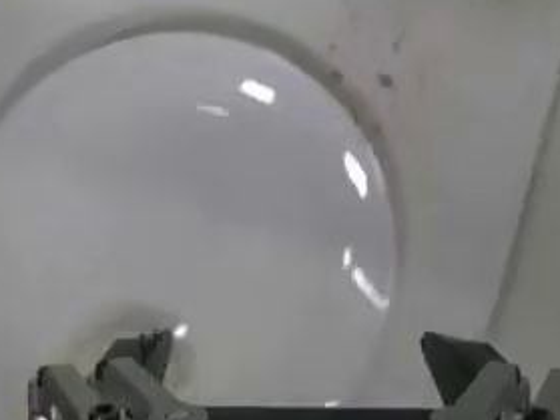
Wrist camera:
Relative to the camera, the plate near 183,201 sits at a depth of 489 millimeters.
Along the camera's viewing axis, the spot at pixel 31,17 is 454 millimeters out.
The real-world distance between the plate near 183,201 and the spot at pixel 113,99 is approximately 90 millimeters.
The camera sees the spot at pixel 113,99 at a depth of 460 millimeters.
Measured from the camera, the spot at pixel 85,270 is 476 millimeters away.
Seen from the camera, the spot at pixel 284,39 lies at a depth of 503 millimeters.
